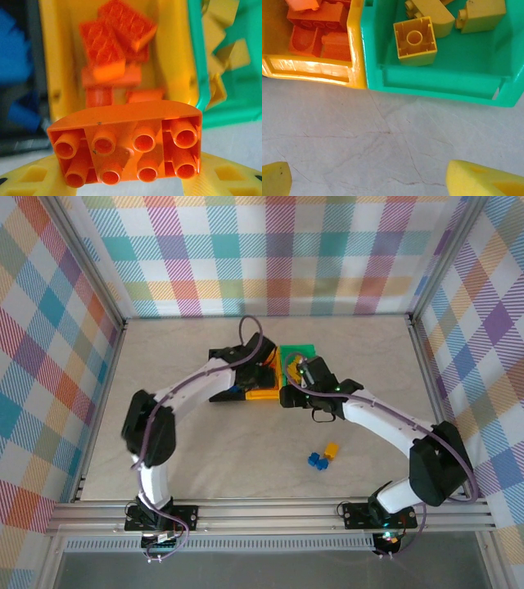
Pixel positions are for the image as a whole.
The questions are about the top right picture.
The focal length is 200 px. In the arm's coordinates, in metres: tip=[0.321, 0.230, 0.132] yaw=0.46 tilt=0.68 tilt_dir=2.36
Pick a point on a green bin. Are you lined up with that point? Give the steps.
Green bin: pixel (433, 82)
Where the gripper would land if lowered vertically: (397, 149)
Gap right in the image ≈ 0.037 m
Gap up in the image ≈ 0.057 m
Image right, in the arm's axes = (cos(yaw), sin(yaw)) = (cos(0.46), sin(0.46)) = (0.896, 0.444)
Image up, in the arm's axes = (-sin(yaw), cos(yaw)) = (-0.444, 0.896)
Move = gap right * image right + gap up * image up = 0.037 * (0.896, 0.444) + 0.057 * (-0.444, 0.896) = (0.008, 0.068) m
Target = tip + move = (0.321, 0.230) + (0.008, 0.068) = (0.329, 0.298) m
Length of the move = sqrt(0.008^2 + 0.068^2) = 0.068 m
Lined up (within 0.02 m)? 0.068 >= 0.02, so no
